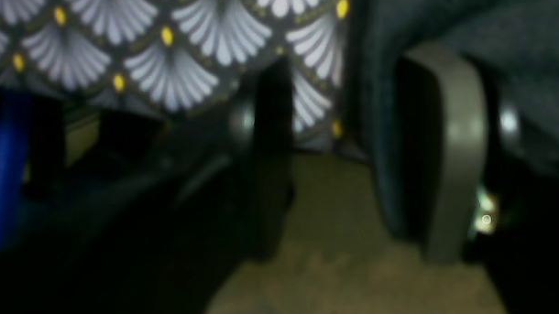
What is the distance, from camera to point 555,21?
12.0 cm

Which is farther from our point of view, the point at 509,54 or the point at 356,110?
the point at 356,110

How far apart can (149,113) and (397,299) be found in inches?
38.85

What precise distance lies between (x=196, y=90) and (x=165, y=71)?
1.2 centimetres

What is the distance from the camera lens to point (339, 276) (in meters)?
1.096

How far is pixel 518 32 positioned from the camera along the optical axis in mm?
124

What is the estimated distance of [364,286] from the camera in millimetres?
1082

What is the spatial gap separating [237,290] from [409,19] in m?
1.128

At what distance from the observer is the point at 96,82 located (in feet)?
0.608

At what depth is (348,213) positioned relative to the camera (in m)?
1.043

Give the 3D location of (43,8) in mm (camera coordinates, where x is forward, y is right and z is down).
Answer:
(181, -79, -51)

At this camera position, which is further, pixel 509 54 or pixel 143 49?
pixel 143 49

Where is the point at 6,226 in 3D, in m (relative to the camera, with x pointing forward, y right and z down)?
(0.285, -0.137, 0.035)

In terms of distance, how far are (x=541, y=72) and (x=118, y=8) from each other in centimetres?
13.5

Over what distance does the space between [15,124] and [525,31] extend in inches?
9.75

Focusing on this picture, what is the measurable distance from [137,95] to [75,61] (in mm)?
25

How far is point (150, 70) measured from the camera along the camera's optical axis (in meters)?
0.177

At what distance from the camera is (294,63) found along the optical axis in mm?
158

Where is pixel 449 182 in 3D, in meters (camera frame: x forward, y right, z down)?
(0.086, 0.030, 0.005)

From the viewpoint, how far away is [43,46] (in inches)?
7.35
